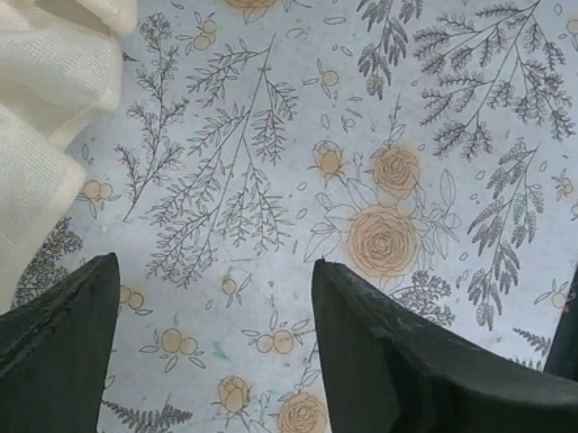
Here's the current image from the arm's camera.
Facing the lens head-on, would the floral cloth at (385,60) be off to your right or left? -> left
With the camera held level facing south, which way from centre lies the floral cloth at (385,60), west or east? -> west
